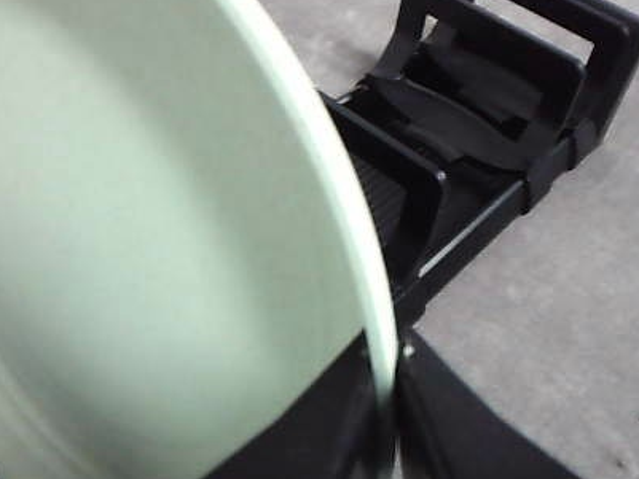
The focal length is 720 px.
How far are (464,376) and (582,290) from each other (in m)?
0.081

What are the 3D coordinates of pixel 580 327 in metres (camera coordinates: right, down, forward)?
(0.119, 0.040, 0.322)

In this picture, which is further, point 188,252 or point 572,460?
point 572,460

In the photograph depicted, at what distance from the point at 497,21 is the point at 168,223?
253mm

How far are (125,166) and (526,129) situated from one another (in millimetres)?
265

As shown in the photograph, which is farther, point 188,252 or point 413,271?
point 413,271

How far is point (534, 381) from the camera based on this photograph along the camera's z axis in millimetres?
301

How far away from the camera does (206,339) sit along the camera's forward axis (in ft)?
0.526

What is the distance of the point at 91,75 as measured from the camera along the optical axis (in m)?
0.152

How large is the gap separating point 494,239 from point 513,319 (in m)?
0.050

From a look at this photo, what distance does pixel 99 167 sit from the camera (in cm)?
16.0

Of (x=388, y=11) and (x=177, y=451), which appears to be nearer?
(x=177, y=451)

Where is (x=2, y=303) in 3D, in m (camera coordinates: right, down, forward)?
(-0.078, 0.016, 0.190)

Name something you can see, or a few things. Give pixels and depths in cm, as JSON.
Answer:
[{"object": "rack", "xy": [502, 129], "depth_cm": 38.2}, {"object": "green plate", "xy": [74, 225], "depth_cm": 16.8}]

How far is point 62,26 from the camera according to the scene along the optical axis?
5.92 inches

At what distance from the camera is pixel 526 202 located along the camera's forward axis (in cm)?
36.6

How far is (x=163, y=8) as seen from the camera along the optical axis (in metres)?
0.131

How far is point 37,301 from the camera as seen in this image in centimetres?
18.3
